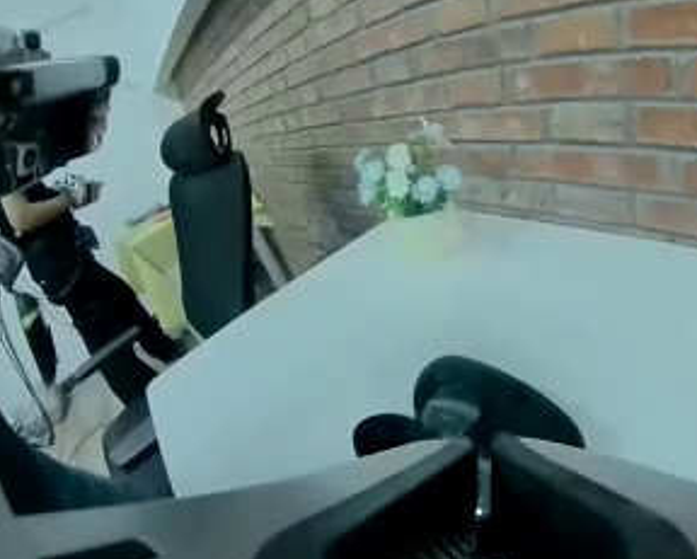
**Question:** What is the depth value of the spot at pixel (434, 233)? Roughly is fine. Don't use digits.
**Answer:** fifty-two centimetres

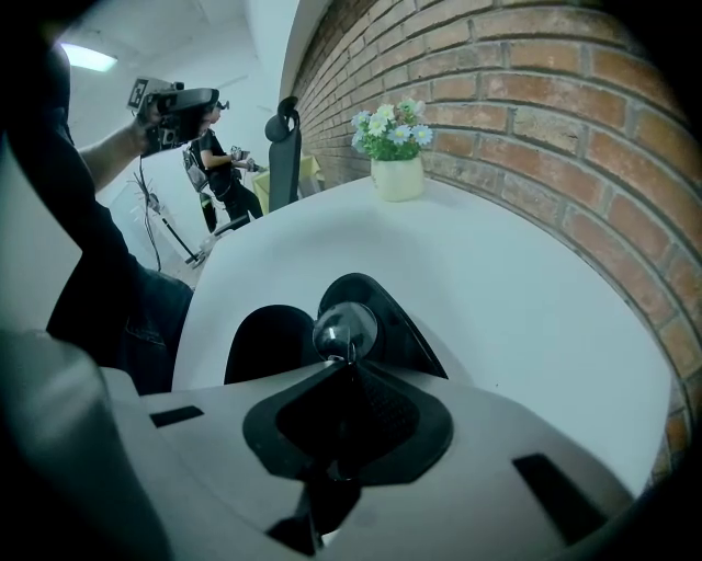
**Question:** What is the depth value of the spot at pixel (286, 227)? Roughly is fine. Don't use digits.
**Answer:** thirty-three centimetres

